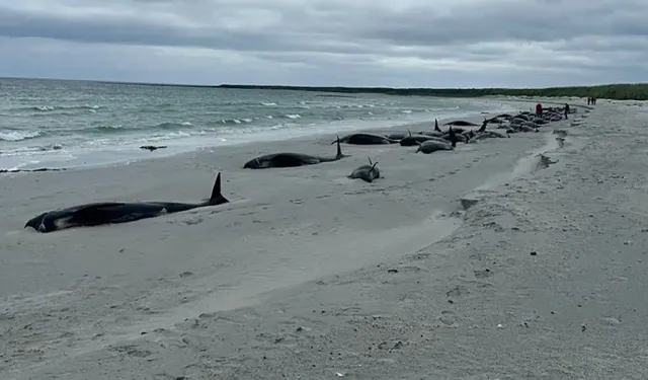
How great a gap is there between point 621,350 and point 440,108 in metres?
68.3

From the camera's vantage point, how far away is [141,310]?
17.1ft

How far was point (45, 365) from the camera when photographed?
407 centimetres

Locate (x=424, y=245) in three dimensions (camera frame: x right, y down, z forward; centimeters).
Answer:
(112, 62, 739)

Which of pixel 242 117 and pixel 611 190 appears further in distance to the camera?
pixel 242 117

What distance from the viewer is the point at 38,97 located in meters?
67.3

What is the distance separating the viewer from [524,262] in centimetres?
614

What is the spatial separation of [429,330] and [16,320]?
10.0 ft

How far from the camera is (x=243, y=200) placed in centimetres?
1036

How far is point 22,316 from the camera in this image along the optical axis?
509 cm

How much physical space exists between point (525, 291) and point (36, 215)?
6.76 metres

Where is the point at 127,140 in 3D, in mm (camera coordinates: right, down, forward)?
(-7258, -1828, 24453)

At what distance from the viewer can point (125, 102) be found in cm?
6181

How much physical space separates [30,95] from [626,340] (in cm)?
7690

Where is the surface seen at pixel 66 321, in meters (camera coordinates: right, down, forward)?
(-1.92, 0.98, 4.95)

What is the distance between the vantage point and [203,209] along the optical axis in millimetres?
9438

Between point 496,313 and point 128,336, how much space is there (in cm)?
262

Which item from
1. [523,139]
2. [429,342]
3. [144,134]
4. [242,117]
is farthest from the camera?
[242,117]

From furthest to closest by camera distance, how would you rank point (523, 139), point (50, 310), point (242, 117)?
point (242, 117) → point (523, 139) → point (50, 310)

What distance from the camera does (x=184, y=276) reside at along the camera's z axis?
20.3 feet

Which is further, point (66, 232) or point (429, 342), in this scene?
point (66, 232)

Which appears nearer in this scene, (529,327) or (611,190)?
(529,327)

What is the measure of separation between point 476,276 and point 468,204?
4.09 metres
